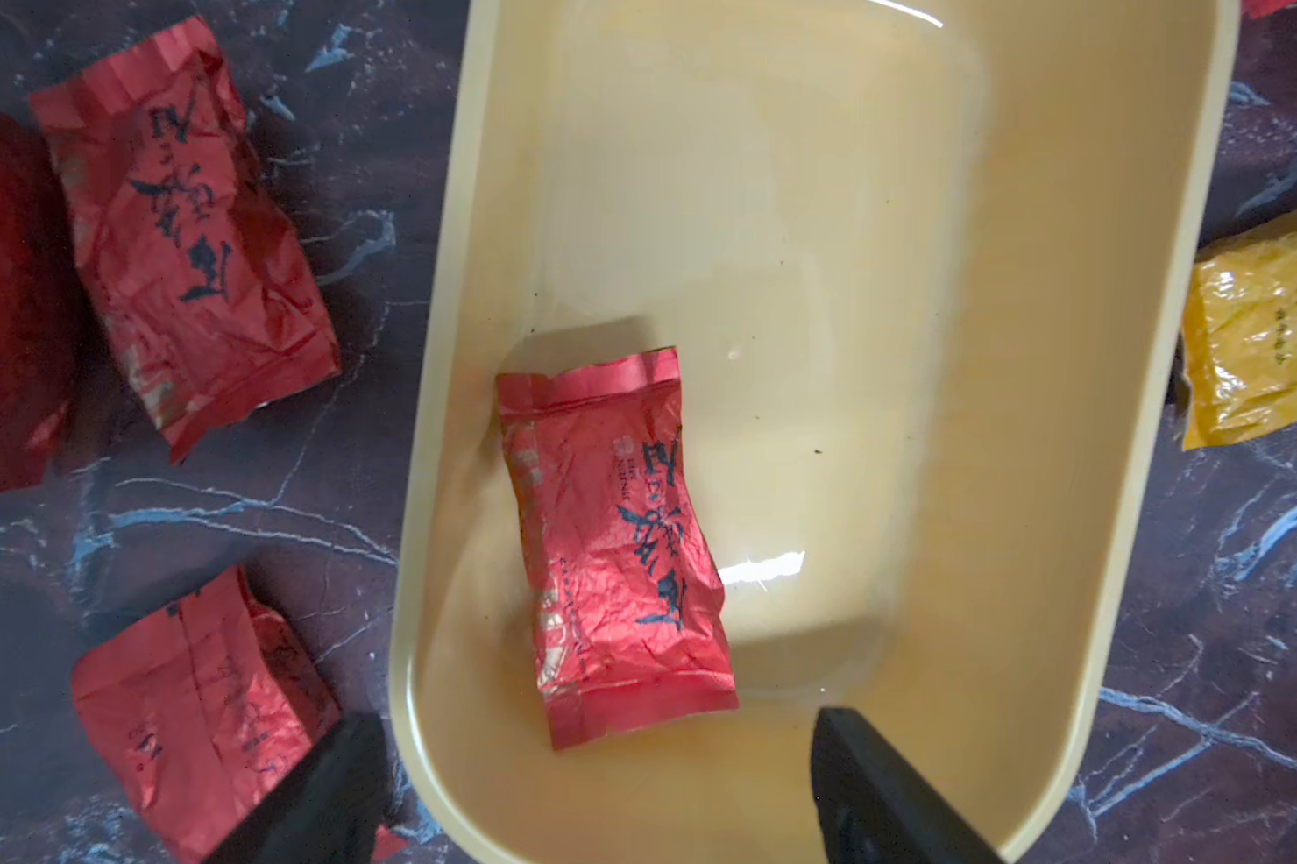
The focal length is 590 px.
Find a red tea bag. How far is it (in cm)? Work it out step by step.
Position in the image: (630, 641)
Endpoints: (525, 562), (702, 534)
Size in pixels = √((702 - 525)² + (562 - 534)²) = 179 px
Real size ≈ 4.9 cm
Depth = focal length × real size / size in pixels = 590 × 4.9 / 179 = 16.2 cm
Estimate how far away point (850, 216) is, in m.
0.187
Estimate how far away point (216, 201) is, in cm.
14.2
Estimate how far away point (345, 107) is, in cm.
17.6
